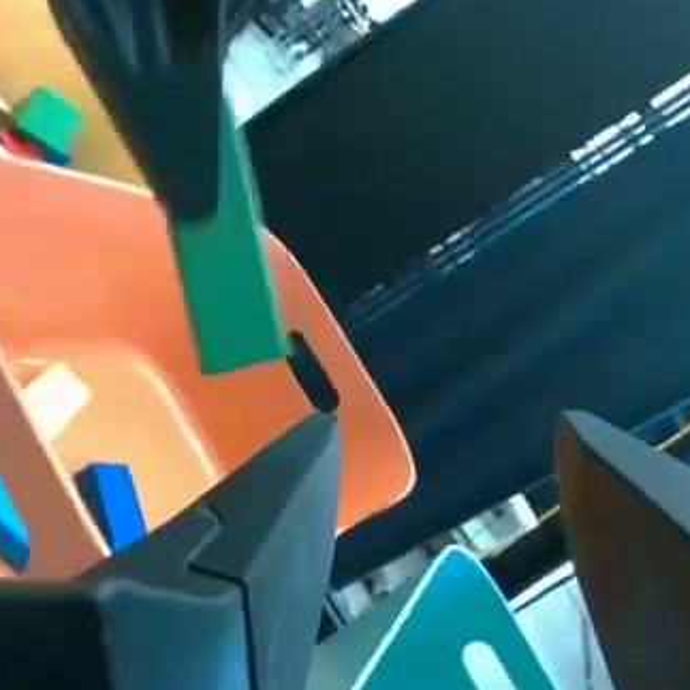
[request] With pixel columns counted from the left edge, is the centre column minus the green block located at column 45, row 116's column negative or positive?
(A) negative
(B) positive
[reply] B
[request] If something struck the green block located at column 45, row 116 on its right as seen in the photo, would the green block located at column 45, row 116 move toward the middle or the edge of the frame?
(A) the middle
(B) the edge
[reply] B
